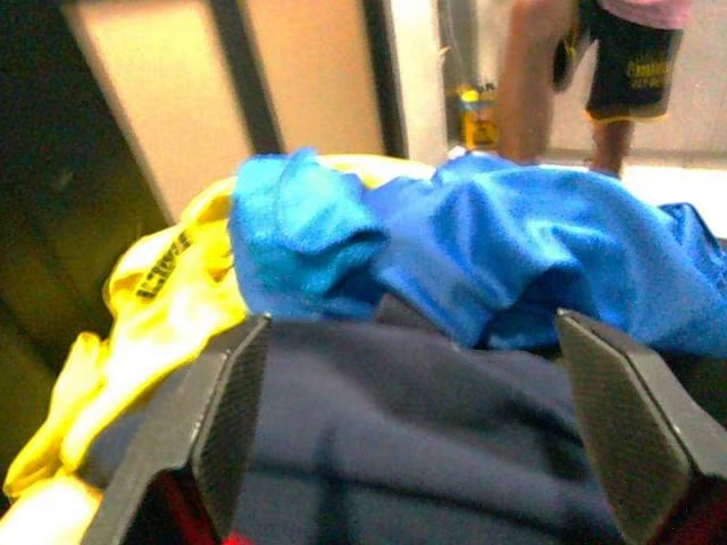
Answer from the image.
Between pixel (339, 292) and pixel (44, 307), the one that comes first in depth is pixel (339, 292).
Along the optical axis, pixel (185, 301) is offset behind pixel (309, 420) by one hundred twenty-one millimetres.
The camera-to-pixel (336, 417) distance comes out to one hundred seventy-four millimetres.
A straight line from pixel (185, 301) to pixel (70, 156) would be one hundred twenty-seven millimetres long.
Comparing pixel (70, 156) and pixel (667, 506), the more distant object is pixel (70, 156).
